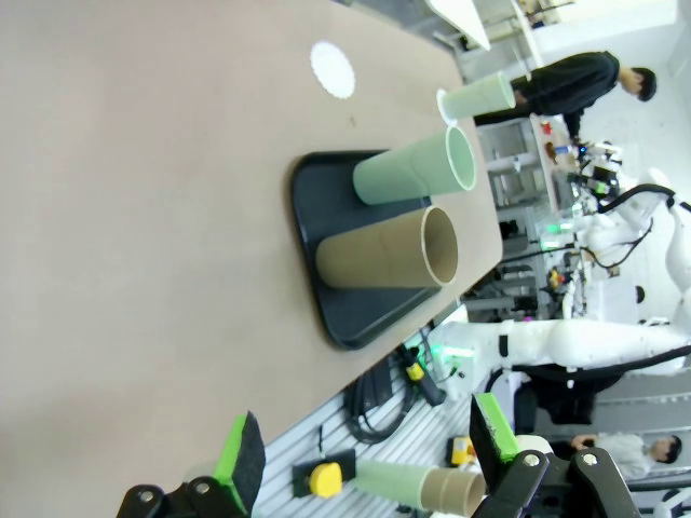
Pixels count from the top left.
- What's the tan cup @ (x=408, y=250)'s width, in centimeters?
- roughly 7.4 centimetres
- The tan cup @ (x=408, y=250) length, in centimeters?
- roughly 16.7 centimetres
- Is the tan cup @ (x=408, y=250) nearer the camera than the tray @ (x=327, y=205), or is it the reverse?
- the tan cup
